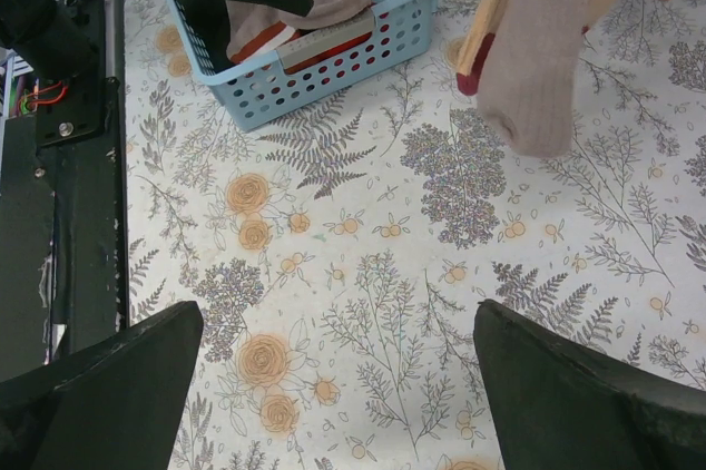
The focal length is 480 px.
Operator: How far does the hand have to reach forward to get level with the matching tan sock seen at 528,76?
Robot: about 0.145 m
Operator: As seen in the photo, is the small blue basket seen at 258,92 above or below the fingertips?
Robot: above
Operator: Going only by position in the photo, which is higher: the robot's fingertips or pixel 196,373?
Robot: the robot's fingertips
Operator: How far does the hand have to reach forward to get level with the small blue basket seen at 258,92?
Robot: about 0.282 m
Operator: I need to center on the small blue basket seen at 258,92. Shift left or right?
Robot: left
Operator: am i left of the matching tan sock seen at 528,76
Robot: yep
